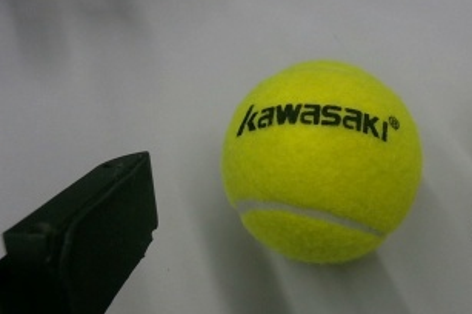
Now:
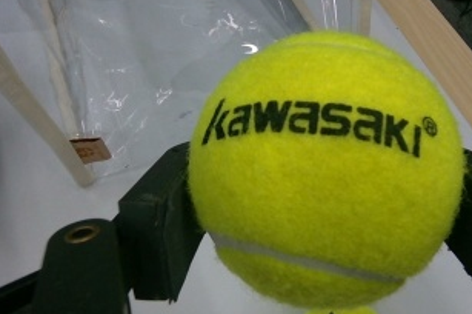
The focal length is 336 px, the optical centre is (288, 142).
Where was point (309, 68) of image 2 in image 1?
moved
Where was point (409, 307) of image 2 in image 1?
out of view
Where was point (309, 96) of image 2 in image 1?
moved
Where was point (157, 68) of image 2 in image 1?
out of view
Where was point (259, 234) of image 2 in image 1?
moved
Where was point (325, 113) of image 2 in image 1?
moved
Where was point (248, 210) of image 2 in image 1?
moved
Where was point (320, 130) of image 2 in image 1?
moved
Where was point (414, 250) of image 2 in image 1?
on the gripper
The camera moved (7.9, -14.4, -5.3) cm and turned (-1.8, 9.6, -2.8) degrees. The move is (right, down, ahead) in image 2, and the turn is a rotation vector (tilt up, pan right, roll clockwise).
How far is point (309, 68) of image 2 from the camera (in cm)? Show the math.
Match in image 1: it moved, so can't triangulate
Depth ≈ 6.5 cm
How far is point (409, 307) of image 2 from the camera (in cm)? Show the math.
Match in image 1: out of view, so can't triangulate
Depth ≈ 25.0 cm
